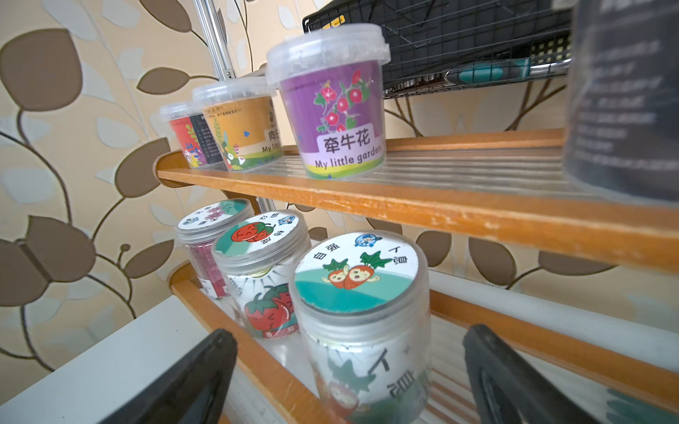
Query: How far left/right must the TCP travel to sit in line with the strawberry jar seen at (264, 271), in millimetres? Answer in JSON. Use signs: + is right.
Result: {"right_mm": -65}
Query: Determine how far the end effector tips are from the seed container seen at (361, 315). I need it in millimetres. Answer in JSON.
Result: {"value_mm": 19}
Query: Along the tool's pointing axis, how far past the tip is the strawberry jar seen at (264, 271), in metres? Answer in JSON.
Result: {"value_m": 0.086}
